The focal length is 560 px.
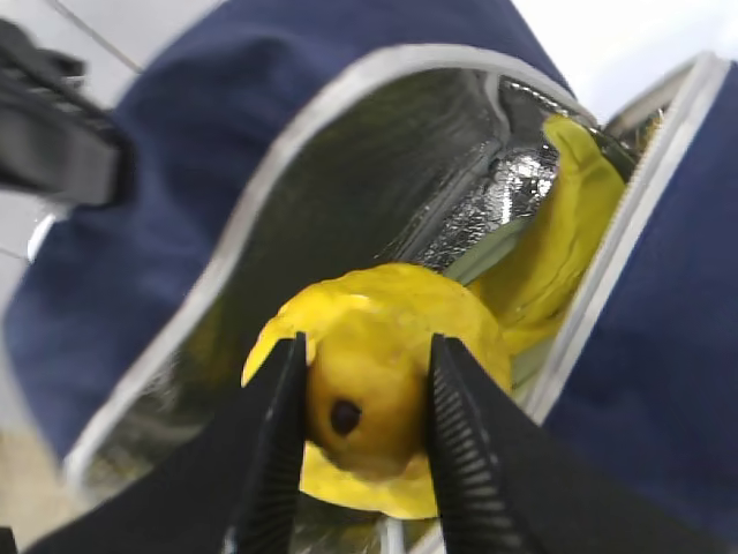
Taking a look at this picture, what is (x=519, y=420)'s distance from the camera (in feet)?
0.279

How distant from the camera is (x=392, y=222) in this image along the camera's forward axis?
0.344 meters

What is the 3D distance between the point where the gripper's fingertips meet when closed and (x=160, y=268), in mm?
82

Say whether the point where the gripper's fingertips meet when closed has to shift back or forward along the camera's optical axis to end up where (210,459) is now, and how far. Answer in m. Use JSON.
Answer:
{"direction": "back", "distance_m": 0.046}

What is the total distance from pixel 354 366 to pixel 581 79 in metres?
0.342

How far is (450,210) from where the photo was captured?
36.3 centimetres

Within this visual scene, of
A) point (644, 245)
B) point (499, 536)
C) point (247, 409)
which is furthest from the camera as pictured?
point (644, 245)

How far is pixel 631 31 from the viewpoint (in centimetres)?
37.7

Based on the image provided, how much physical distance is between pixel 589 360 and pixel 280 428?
86 mm

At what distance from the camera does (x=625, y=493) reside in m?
0.067

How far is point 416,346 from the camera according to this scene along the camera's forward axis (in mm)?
110

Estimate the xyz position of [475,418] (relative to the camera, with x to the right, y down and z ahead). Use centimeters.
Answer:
(1.5, 2.4, 8.5)

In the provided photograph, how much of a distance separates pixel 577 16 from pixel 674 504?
14.24 inches

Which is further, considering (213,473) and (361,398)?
(361,398)

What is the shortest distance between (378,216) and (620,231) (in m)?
0.204

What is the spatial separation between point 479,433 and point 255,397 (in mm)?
36

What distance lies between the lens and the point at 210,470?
72mm

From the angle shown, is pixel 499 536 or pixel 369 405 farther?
pixel 369 405

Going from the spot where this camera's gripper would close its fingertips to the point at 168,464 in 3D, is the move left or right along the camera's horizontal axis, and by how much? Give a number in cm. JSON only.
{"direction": "left", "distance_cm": 2.5}

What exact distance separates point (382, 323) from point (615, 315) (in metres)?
0.064

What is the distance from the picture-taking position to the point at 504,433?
81 millimetres

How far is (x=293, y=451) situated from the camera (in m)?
0.098

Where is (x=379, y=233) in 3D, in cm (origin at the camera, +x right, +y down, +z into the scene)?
(0.5, -1.3, 34.2)

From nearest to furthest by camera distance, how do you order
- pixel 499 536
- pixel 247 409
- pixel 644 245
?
pixel 499 536 → pixel 247 409 → pixel 644 245

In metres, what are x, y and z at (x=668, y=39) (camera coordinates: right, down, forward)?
(0.188, -0.137, 0.362)

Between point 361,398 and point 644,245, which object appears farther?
point 644,245

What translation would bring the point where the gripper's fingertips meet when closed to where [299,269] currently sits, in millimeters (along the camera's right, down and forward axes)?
(-38, -18, 184)
